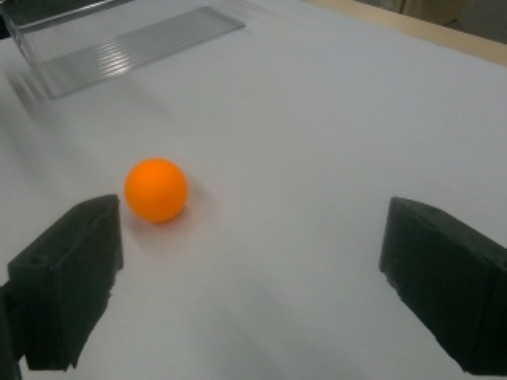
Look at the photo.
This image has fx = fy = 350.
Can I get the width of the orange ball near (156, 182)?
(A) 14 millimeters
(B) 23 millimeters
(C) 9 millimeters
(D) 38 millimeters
D
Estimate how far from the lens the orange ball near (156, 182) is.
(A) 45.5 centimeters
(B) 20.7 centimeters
B
